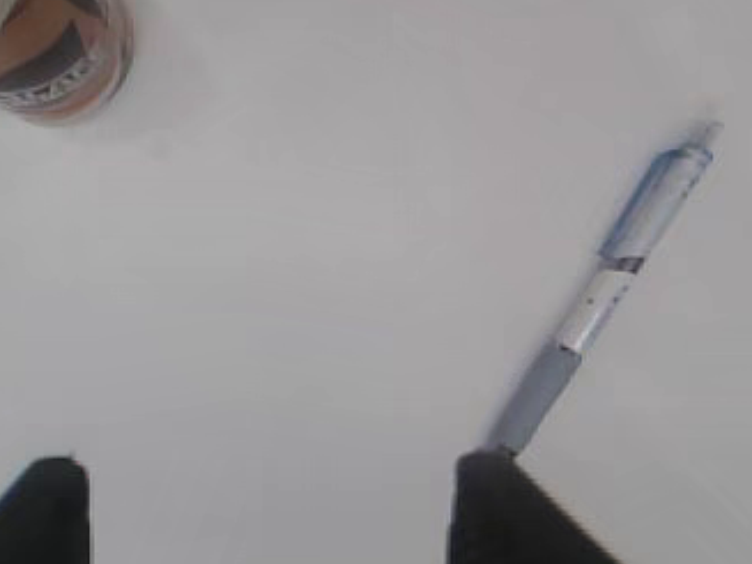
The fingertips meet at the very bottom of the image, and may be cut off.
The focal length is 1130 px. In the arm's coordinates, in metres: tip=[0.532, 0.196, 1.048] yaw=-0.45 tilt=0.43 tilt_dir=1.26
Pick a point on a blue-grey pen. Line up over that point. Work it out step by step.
Blue-grey pen: at (672, 173)
Where the gripper would land: (309, 378)
Gap right in the picture ≈ 0.125 m
Gap up in the picture ≈ 0.073 m
Picture right, in the arm's axes = (cos(yaw), sin(yaw)) = (cos(-0.45), sin(-0.45)) = (0.900, -0.435)
Picture up, in the arm's axes = (-sin(yaw), cos(yaw)) = (0.435, 0.900)
Move = gap right · picture right + gap up · picture up = 0.125 · (0.900, -0.435) + 0.073 · (0.435, 0.900) = (0.144, 0.011) m
Goal = tip + move = (0.532, 0.196) + (0.144, 0.011) = (0.676, 0.207) m
Distance to move = √(0.144² + 0.011²) = 0.144 m
Lined up before moving (within 0.02 m)? 0.144 ≥ 0.02, so no
